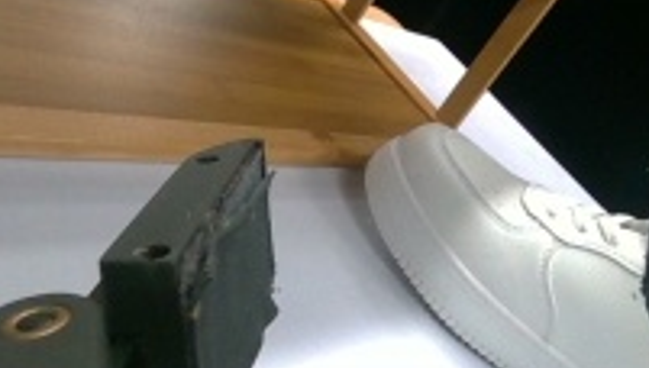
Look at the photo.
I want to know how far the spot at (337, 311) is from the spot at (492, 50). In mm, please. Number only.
269
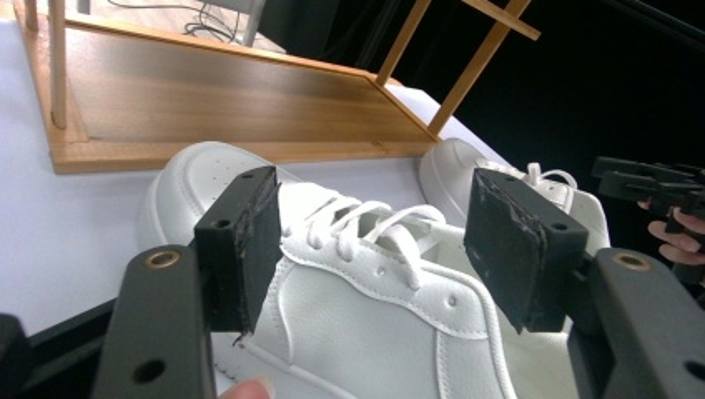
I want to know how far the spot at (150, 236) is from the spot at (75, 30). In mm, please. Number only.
268
